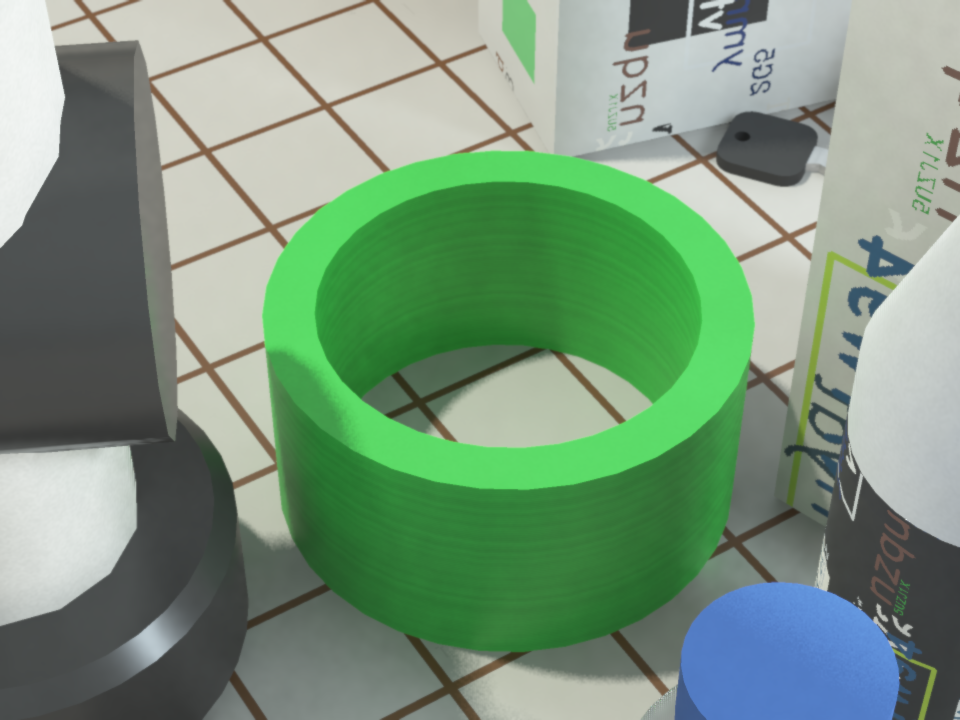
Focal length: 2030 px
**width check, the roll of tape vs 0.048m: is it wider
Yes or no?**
yes

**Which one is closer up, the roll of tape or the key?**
the roll of tape

